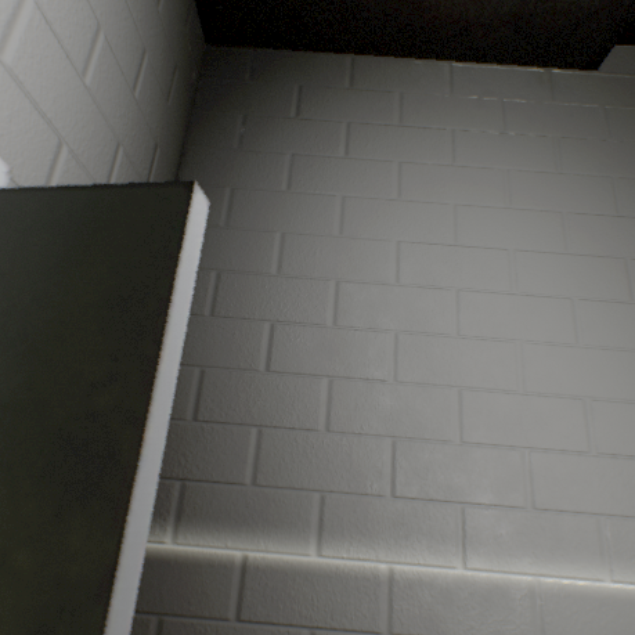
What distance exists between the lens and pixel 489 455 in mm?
1311

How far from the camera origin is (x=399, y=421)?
4.40 feet

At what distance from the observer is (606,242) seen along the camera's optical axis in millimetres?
1545

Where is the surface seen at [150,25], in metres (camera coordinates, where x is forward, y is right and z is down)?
(1.29, -0.49, -0.86)

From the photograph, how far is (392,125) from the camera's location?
5.59 ft

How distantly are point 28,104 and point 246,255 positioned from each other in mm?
780

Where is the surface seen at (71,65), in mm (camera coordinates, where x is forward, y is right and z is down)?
(936, -521, -534)

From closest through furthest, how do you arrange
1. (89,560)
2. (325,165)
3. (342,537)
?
(89,560) < (342,537) < (325,165)

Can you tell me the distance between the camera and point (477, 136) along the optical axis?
169cm

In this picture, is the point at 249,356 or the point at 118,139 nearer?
the point at 118,139

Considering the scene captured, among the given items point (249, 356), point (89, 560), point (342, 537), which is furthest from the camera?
point (249, 356)

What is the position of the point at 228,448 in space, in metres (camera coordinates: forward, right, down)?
(1.31, -0.26, 0.39)

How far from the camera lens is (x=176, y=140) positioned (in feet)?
5.17

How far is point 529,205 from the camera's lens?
1.59 meters

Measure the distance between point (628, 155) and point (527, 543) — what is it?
144cm

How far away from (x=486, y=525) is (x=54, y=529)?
45.0 inches

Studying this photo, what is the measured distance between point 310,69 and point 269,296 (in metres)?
1.00

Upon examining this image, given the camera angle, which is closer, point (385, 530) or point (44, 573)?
point (44, 573)

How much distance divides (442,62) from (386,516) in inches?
68.1

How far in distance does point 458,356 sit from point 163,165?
45.4 inches

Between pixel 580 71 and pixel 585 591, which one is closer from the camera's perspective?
pixel 585 591

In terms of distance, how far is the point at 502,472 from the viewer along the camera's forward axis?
130cm

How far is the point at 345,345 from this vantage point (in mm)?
1416
